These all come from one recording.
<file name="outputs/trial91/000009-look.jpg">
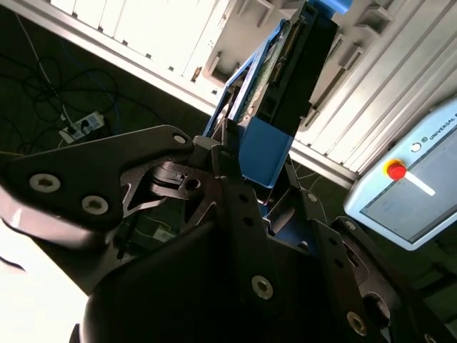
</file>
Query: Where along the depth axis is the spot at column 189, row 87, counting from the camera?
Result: 47.7 centimeters
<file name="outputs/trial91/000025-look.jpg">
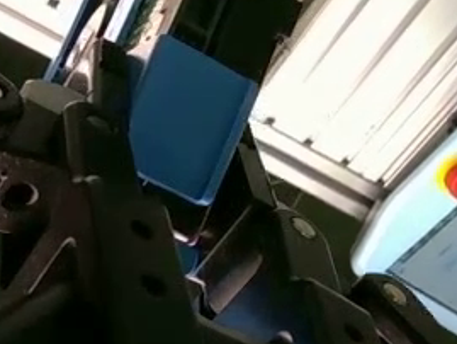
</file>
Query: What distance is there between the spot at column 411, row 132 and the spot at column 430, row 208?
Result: 6.5 centimeters
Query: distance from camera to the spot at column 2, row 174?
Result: 10.5 centimeters
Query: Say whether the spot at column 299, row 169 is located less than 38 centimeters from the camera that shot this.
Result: no
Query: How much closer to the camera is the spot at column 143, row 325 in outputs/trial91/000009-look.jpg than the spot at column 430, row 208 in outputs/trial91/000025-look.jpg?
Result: 54.0 centimeters
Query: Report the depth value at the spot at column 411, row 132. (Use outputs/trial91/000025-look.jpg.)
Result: 59.5 centimeters
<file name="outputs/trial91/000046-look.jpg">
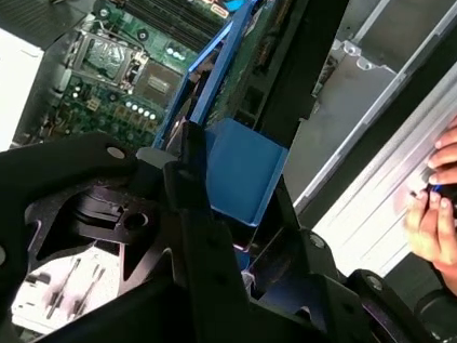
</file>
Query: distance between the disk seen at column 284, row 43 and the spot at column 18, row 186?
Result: 10.2 centimeters
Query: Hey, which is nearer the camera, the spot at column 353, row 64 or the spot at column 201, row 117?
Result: the spot at column 201, row 117
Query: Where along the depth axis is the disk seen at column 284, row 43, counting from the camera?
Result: 14.9 centimeters
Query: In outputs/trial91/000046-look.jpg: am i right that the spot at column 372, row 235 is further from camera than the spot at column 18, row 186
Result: yes
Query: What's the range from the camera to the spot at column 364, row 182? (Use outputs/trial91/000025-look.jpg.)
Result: 61.5 centimeters
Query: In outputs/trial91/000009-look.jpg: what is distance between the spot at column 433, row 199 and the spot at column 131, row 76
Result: 122.6 centimeters
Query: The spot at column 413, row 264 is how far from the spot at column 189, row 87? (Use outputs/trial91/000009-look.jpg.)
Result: 200.1 centimeters
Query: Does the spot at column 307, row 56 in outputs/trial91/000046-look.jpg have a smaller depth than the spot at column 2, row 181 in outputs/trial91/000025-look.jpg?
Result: no
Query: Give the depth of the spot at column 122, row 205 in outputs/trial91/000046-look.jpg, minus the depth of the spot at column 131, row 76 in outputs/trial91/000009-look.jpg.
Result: -118.1 centimeters
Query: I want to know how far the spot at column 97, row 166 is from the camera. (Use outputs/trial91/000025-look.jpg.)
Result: 10.2 centimeters
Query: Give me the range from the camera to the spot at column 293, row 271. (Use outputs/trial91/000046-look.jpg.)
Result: 11.6 centimeters
